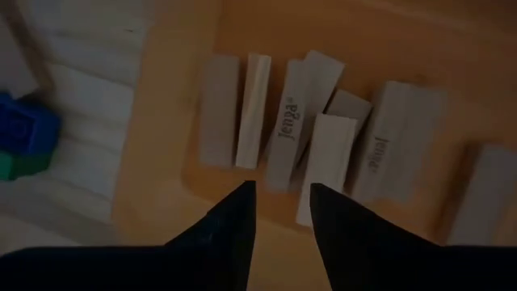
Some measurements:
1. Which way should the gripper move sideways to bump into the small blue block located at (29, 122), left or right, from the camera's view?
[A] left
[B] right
[A]
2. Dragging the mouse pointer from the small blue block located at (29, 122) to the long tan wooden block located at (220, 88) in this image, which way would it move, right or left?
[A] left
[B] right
[B]
